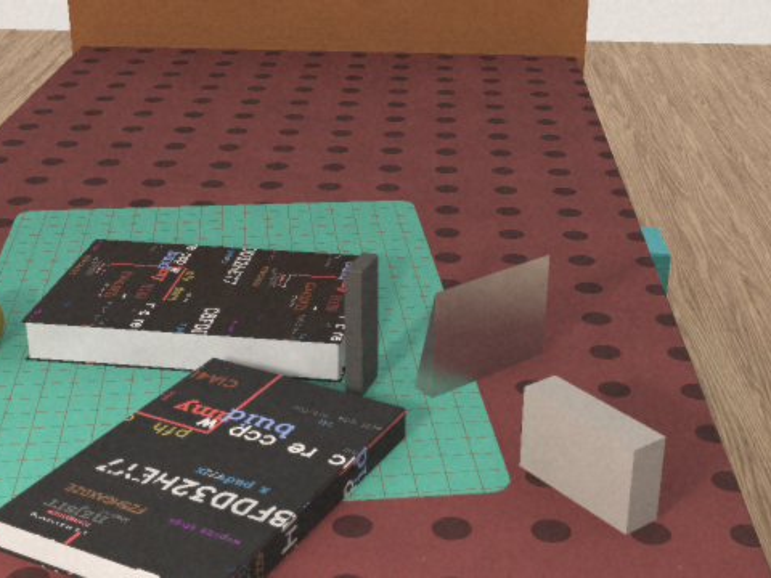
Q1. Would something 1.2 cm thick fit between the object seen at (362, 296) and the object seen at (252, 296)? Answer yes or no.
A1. No

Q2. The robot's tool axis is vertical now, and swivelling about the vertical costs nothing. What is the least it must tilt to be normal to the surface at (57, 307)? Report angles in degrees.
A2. 0 deg

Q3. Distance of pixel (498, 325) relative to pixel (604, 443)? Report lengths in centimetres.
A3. 15.8 cm

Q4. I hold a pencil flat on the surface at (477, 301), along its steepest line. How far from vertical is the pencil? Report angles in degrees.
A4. 0 deg

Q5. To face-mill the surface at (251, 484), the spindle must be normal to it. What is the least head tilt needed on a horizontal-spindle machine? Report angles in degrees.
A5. 90 deg

